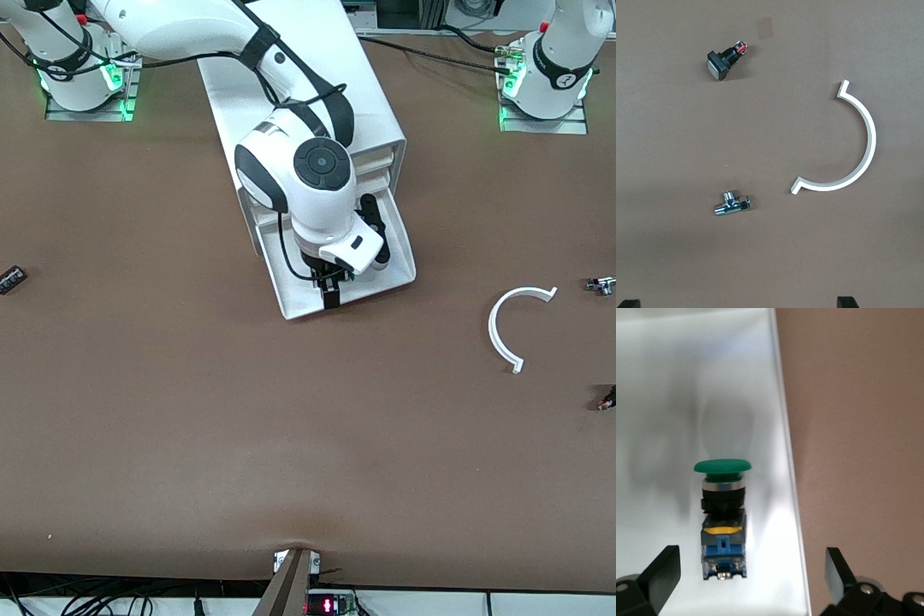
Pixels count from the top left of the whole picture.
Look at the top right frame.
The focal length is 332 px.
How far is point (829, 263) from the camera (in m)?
0.572
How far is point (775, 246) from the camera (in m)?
0.570
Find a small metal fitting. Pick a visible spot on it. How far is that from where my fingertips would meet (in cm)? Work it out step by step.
Where the fingertips would meet: pixel (741, 305), depth ≈ 16.4 cm
Small metal fitting: pixel (733, 203), depth ≈ 54.4 cm
Forward = object depth - fingertip depth = 54.4 - 16.4 = 38.0 cm
Right of the fingertips ≈ -3.7 cm
Down from the fingertips ≈ -2.4 cm
Distance = √(forward² + right² + down²) = √(38.0² + (-3.7)² + (-2.4)²) = 38.3 cm
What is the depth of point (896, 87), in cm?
51.6
